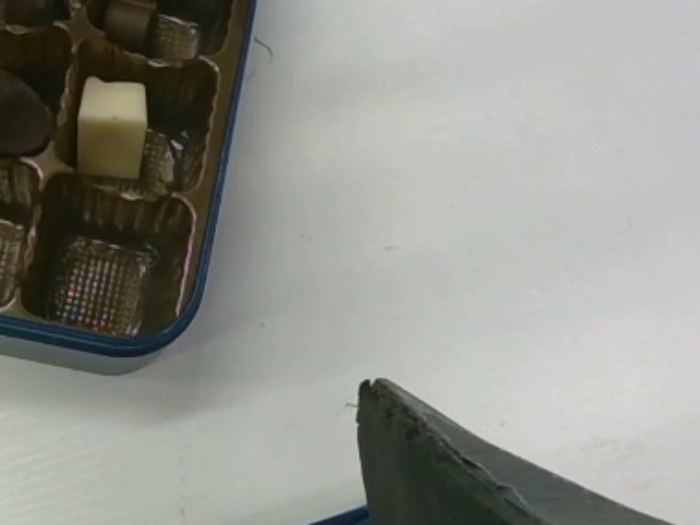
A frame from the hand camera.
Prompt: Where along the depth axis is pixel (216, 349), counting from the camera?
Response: about 0.264 m

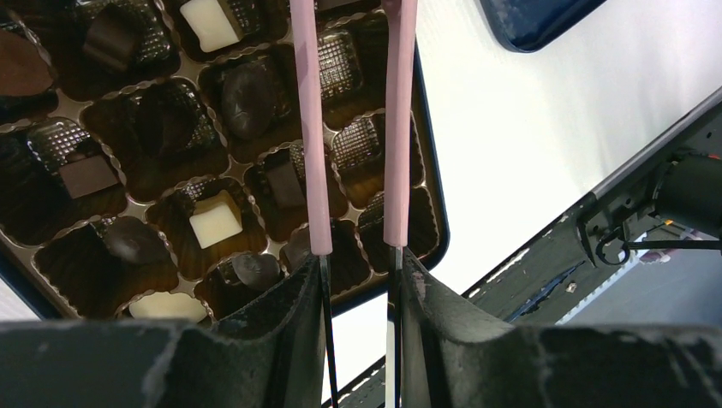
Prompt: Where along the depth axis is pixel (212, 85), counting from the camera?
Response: about 0.162 m

